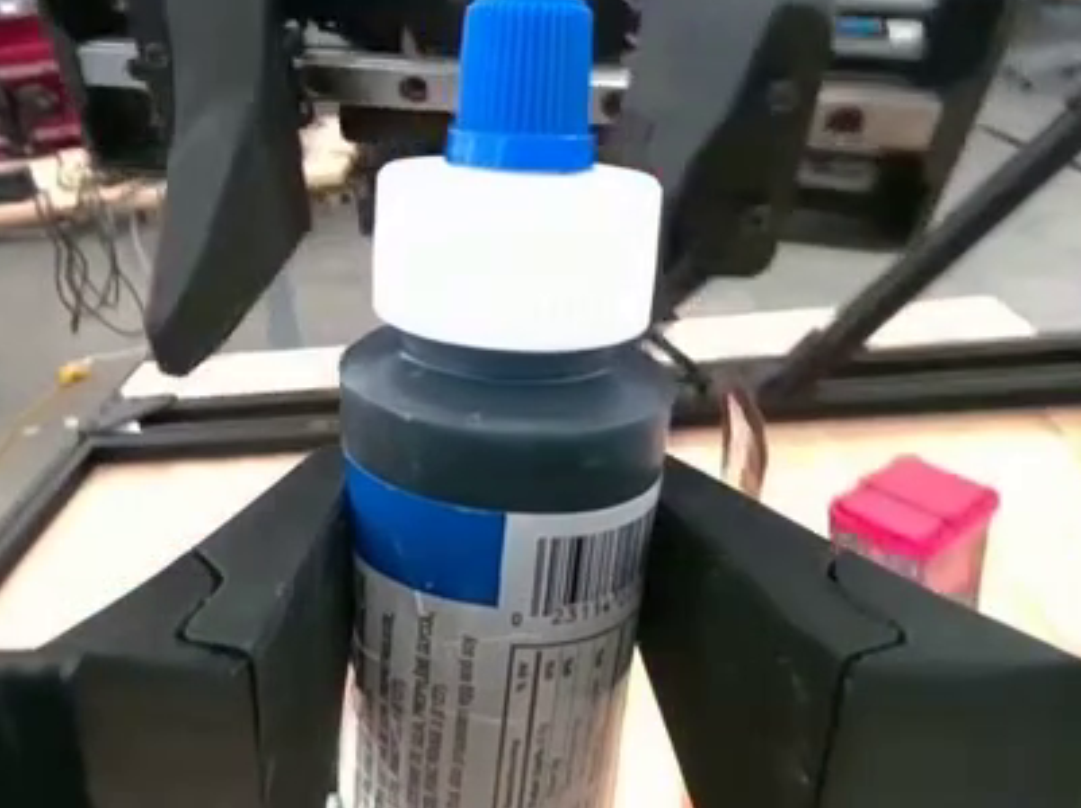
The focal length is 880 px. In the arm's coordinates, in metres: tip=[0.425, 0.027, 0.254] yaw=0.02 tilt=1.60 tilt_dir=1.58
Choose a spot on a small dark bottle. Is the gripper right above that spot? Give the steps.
Small dark bottle: pixel (502, 383)
Spot straight below the gripper: below the image
Offset right in the image ~ 0.001 m
Offset up in the image ~ -0.020 m (measured in the arm's xy plane; from this camera angle, the point appears above the landing spot)
Image right, in the arm's axes = (cos(yaw), sin(yaw)) = (cos(0.02), sin(0.02)) = (1.000, 0.020)
Image up, in the arm's axes = (-sin(yaw), cos(yaw)) = (-0.020, 1.000)
Move = offset right * image right + offset up * image up = 0.001 * (1.000, 0.020) + (-0.020) * (-0.020, 1.000) = (0.001, -0.020) m
Target = tip + move = (0.425, 0.027) + (0.001, -0.020) = (0.426, 0.007) m
Distance to move = sqrt(0.001**2 + (-0.020)**2) = 0.02002 m
Lined up (within 0.02 m)? 0.02002 >= 0.02, so no
